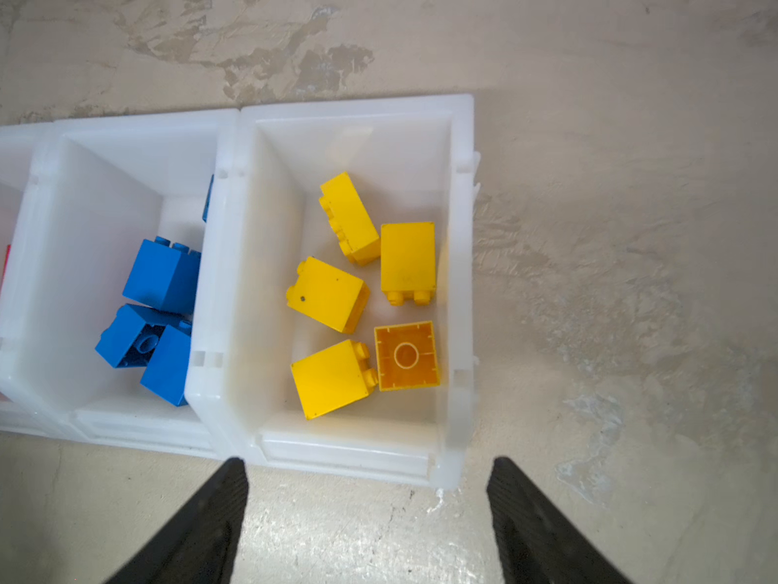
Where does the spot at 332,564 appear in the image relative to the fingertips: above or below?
below
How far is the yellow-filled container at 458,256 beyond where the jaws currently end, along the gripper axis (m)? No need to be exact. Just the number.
0.08
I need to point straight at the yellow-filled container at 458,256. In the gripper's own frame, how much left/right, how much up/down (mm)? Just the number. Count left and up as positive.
-42, 34
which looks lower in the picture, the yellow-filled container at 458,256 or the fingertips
the fingertips
